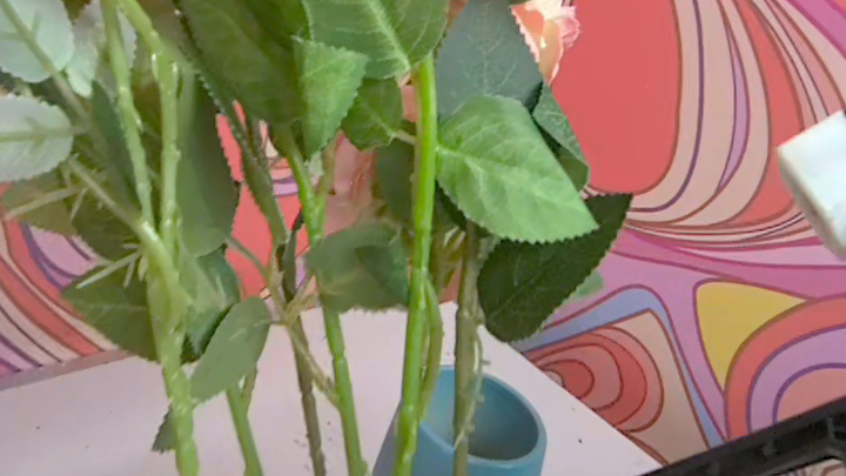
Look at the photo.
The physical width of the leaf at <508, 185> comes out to 1 inch.
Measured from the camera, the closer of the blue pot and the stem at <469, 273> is the stem.
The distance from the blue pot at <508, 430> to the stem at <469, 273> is 9 inches.
